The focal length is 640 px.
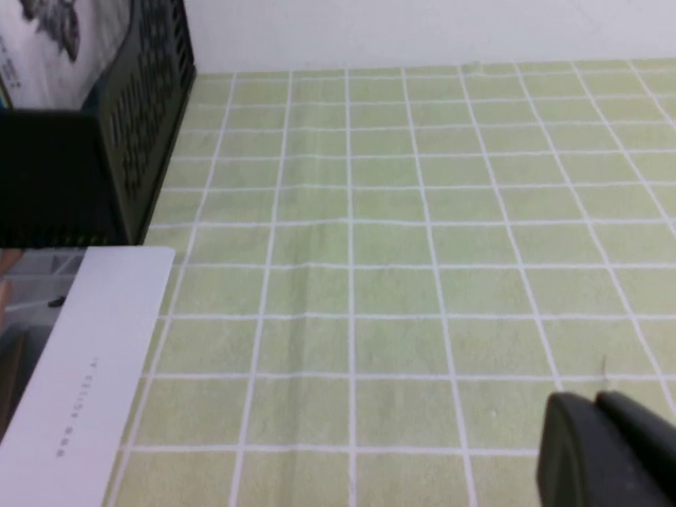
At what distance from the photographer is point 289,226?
1.233 ft

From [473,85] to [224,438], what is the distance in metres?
0.36

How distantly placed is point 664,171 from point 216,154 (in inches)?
11.68

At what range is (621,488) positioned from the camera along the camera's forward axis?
80 millimetres

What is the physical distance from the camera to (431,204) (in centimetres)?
39.3

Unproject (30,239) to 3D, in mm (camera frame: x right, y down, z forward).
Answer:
(-160, -11, 344)

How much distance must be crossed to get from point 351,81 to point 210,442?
0.34 metres

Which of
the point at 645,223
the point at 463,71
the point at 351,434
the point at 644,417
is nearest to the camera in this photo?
the point at 644,417

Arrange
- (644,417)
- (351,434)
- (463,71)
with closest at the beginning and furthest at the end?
(644,417)
(351,434)
(463,71)

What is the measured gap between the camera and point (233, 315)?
0.32 meters

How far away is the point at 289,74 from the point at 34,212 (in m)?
0.27

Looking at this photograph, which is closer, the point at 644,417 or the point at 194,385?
the point at 644,417

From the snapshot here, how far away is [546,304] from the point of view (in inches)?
12.97

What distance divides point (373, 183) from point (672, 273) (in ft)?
0.58

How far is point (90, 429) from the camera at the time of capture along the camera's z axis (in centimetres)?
27.0

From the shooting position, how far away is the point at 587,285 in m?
0.34

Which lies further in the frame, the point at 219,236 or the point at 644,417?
the point at 219,236

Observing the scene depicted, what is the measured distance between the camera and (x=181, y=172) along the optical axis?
0.42 metres

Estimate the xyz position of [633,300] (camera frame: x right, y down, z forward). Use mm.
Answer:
(157, 21, 333)

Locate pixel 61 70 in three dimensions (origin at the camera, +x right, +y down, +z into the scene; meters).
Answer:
(-0.142, -0.101, 0.341)

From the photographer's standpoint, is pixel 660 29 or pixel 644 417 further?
pixel 660 29

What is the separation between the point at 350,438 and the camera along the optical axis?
27.0cm
